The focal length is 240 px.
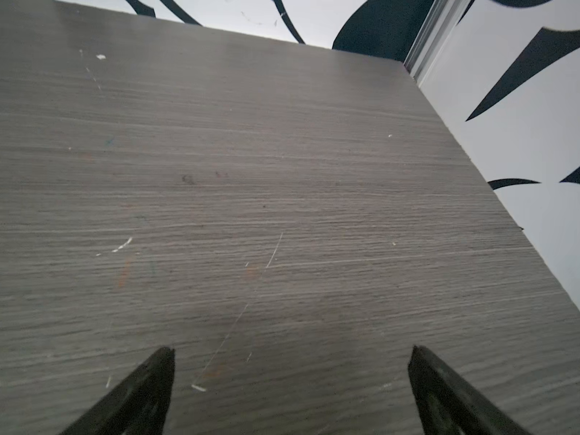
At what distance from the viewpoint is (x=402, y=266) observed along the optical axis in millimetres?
181

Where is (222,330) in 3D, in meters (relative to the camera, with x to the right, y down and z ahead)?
(-0.037, 0.058, 0.133)

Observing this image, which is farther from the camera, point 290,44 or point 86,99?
point 290,44

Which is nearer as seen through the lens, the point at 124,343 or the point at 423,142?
the point at 124,343

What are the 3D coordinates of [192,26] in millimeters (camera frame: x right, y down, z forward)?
(-133, -246, 340)

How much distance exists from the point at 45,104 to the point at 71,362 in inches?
7.91

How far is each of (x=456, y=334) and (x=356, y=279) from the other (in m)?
0.073

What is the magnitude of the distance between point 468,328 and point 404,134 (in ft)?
0.676

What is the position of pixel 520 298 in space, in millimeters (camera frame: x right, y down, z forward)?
(181, 59, 186)

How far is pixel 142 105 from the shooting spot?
0.226m

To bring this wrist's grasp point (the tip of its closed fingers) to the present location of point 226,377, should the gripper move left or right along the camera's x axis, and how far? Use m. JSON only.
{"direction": "left", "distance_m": 0.033}

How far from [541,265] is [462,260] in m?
0.083

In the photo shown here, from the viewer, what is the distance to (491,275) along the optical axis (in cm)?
19.4

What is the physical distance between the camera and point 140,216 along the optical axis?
0.534 ft

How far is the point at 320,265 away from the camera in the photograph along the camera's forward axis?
0.168 meters

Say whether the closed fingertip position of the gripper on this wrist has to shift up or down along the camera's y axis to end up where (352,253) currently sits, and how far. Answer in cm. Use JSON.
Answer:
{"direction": "up", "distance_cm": 2.7}

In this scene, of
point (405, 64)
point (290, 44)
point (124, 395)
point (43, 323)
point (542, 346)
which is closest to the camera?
point (124, 395)

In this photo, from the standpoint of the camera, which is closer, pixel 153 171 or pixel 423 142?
pixel 153 171

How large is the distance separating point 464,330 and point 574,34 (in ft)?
1.017

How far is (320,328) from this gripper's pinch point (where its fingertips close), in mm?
54

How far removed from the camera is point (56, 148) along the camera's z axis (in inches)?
7.13

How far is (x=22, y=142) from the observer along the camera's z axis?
17.9cm

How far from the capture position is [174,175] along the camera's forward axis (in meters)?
0.188

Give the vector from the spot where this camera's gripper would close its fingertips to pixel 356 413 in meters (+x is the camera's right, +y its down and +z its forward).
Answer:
(0.034, 0.043, 0.029)

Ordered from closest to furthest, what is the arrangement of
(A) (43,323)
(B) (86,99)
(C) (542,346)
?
(A) (43,323)
(C) (542,346)
(B) (86,99)

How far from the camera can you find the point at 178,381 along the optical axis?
117 millimetres

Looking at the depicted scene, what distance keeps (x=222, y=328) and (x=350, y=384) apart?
75mm
